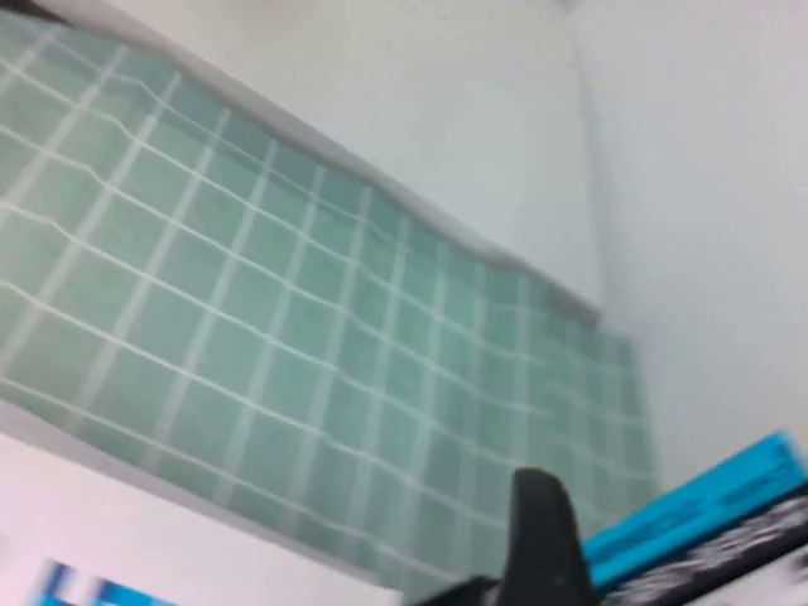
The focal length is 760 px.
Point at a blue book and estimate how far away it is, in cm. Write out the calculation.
Position in the image: (745, 482)
Edges: (681, 487), (707, 533)
Span in the image = √((707 − 681)² + (533 − 487)²) = 53 px
Actual span ≈ 1.7 cm
Distance from the camera = focal length × actual span ÷ span in the image = 760 × 1.7 ÷ 53 = 24.4 cm
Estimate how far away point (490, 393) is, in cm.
50.1
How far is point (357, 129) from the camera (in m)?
0.574
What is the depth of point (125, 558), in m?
0.310
